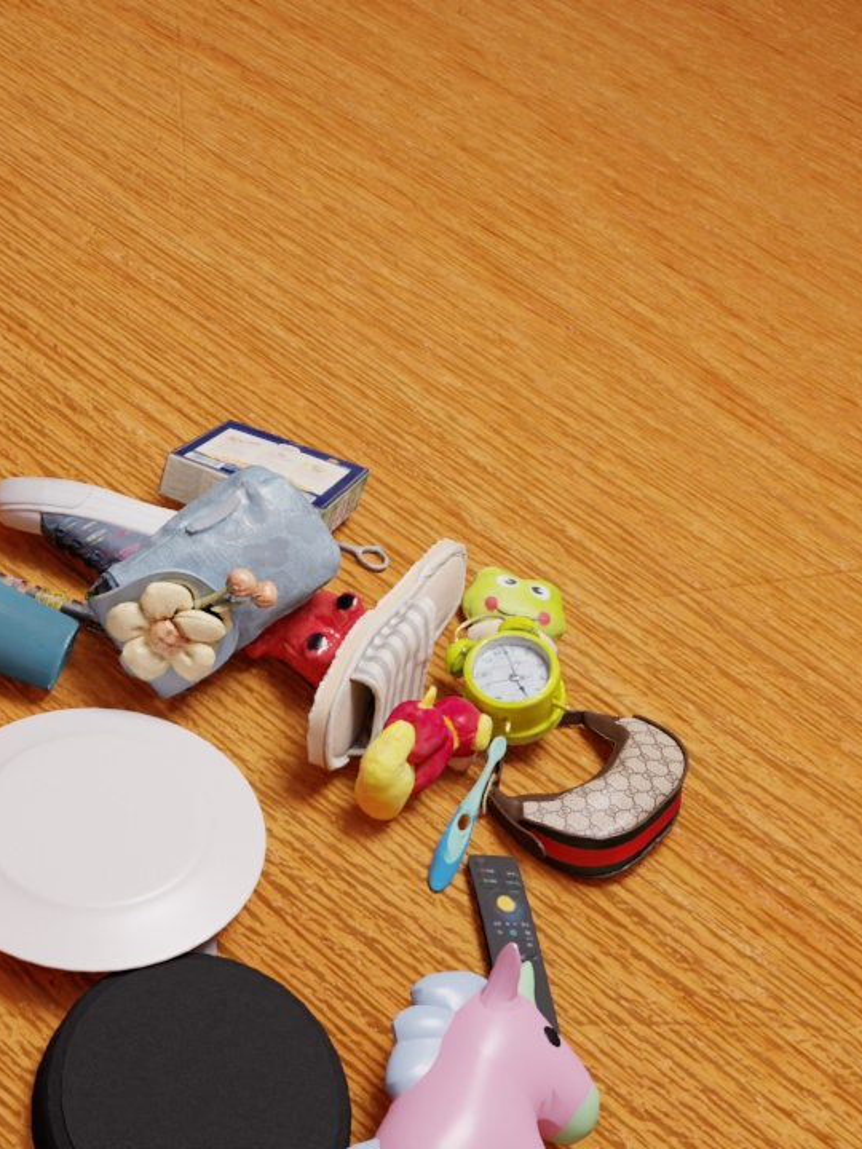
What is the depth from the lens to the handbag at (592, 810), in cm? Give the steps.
Edge pixels: (533, 854), (665, 728)
Actual size across the line of sight ≈ 14.4 cm
Size in the image = √((665 − 533)² + (854 − 728)²) = 182 px
Focal length ≈ 1460 px
Depth = focal length × actual size ÷ size in the image = 1460 × 14.4 ÷ 182 = 115.5 cm
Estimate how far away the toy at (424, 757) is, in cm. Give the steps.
Edge pixels: (359, 807), (486, 714)
Actual size across the line of sight ≈ 12.0 cm
Size in the image = √((486 − 359)² + (807 − 714)²) = 157 px
Depth = focal length × actual size ÷ size in the image = 1460 × 12.0 ÷ 157 = 111.6 cm
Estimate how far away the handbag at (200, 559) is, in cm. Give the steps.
Edge pixels: (103, 621), (288, 480)
Actual size across the line of sight ≈ 17.8 cm
Size in the image = √((288 − 103)² + (621 − 480)²) = 233 px
Depth = focal length × actual size ÷ size in the image = 1460 × 17.8 ÷ 233 = 111.5 cm
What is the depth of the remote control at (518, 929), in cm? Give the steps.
Edge pixels: (509, 855), (548, 1022)
Actual size across the line of sight ≈ 12.4 cm
Size in the image = √((548 − 509)² + (1022 − 855)²) = 171 px
Depth = focal length × actual size ÷ size in the image = 1460 × 12.4 ÷ 171 = 105.9 cm
